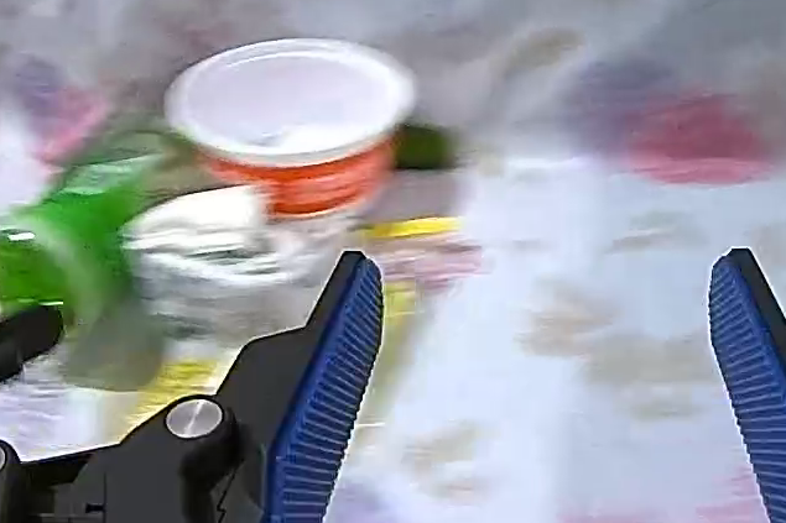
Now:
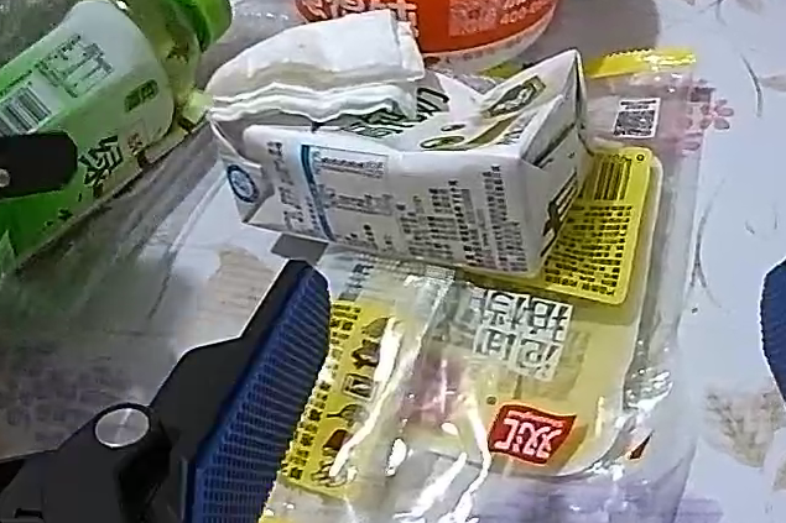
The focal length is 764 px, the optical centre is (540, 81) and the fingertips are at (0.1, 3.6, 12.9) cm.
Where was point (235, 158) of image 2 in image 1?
[143, 273]
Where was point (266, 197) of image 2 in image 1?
[160, 297]
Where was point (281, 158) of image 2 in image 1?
[166, 274]
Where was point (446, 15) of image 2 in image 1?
[293, 191]
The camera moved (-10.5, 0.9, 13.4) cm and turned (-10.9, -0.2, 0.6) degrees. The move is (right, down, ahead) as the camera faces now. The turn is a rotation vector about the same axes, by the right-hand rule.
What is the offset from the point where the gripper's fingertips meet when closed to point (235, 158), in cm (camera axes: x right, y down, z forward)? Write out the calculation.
Match in image 1: (143, 273)
Lens distortion: too large to triangulate
Depth by eye ≈ 22.5 cm
Right of the camera ≈ -9.5 cm
Down from the camera ≈ 2.4 cm
From the fingertips = (right, down, depth) - fingertips = (-9.5, 2.4, 22.5) - (0.1, 3.6, 12.9) = (-9.6, -1.2, 9.6) cm
Between the fingers? no
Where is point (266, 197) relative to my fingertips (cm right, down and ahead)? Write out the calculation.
Match in image 1: (160, 297)
Lens distortion: too large to triangulate
Depth by eye ≈ 22.6 cm
Right of the camera ≈ -8.6 cm
Down from the camera ≈ 3.6 cm
From the fingertips = (right, down, depth) - fingertips = (-8.6, 3.6, 22.6) - (0.1, 3.6, 12.9) = (-8.7, 0.0, 9.7) cm
Between the fingers? no
